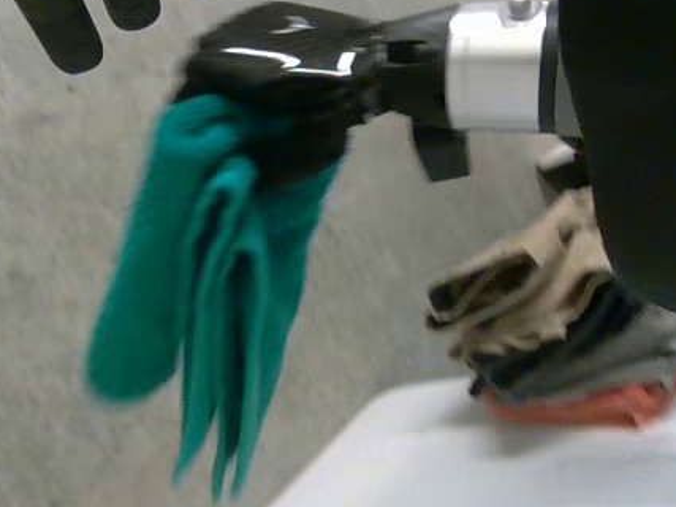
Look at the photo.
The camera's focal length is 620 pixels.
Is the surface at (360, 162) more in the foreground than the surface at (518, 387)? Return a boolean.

False

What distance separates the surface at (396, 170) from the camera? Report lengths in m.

1.250m.

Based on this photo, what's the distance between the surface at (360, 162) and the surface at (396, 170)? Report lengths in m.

0.113m.

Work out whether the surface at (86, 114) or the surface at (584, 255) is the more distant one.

The surface at (86, 114).

